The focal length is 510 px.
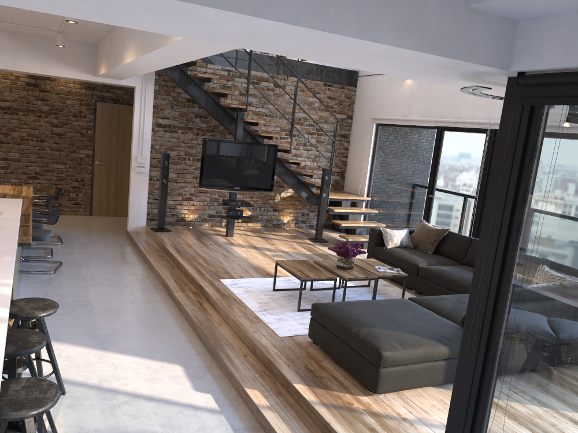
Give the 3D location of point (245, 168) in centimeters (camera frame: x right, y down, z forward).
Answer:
(-66, -74, 783)

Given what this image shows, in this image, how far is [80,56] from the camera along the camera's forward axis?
7.40 m

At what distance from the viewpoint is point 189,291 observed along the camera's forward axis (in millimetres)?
5613

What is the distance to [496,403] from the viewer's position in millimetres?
2182

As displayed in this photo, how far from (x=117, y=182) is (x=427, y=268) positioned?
621 centimetres

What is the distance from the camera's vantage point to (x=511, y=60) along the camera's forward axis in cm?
196

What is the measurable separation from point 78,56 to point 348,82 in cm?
458

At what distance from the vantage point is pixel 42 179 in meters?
9.08

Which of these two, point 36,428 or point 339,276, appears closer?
point 36,428

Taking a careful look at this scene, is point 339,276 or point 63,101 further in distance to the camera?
point 63,101

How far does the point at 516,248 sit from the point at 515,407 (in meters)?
0.65

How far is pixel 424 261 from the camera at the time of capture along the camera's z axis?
6.23 m

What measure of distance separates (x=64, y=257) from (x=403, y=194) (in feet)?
16.9

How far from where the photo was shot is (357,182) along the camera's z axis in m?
9.40

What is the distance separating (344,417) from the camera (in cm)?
322

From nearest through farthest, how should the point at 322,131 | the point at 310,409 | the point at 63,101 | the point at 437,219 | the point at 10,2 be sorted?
the point at 10,2
the point at 310,409
the point at 437,219
the point at 322,131
the point at 63,101

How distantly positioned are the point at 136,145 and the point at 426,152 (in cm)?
448

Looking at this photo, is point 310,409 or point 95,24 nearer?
point 310,409

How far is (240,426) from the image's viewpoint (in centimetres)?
335

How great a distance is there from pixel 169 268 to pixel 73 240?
2162 mm

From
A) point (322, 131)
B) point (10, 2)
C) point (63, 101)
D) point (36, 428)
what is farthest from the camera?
point (63, 101)

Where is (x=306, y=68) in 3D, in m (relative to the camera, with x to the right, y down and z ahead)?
(0.30, -2.57, 8.98)

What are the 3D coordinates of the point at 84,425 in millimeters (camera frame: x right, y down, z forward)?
(-1276, 1309, 3175)
